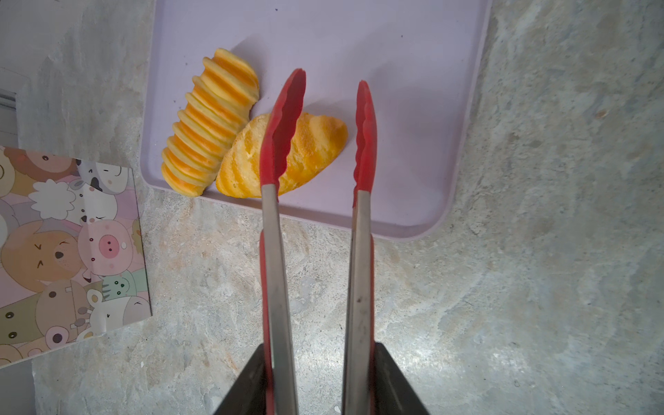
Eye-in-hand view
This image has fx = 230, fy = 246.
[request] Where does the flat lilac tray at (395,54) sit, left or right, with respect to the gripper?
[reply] right
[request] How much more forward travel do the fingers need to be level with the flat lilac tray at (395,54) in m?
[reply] 0.164
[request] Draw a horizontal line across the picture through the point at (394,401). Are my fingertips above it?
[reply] yes
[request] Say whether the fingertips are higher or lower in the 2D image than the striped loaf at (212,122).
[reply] lower
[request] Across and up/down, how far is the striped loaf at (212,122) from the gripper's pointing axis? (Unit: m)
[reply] left: 0.103, up: 0.068
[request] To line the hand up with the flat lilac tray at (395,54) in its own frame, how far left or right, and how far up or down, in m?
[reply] right: 0.064, up: 0.118
